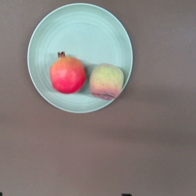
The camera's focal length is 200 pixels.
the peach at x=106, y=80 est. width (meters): 0.07
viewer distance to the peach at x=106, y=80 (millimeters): 405
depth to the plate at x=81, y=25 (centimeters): 43
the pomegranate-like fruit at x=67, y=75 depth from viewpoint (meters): 0.39
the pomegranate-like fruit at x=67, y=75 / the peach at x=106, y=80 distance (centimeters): 8
